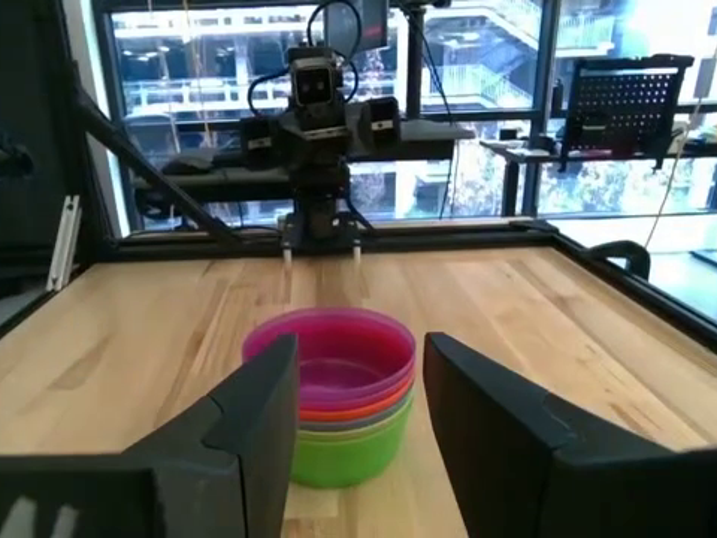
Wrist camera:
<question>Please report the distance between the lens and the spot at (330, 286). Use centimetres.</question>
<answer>Around 65.3 centimetres</answer>
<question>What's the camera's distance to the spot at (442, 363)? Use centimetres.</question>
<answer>Around 9.2 centimetres</answer>
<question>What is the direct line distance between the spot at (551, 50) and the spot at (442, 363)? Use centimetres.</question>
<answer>Around 424.2 centimetres</answer>
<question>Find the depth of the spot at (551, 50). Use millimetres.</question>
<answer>Around 3729 millimetres</answer>
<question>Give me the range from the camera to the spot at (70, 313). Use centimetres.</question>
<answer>Around 57.0 centimetres</answer>
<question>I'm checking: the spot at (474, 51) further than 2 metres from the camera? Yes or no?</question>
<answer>Yes</answer>
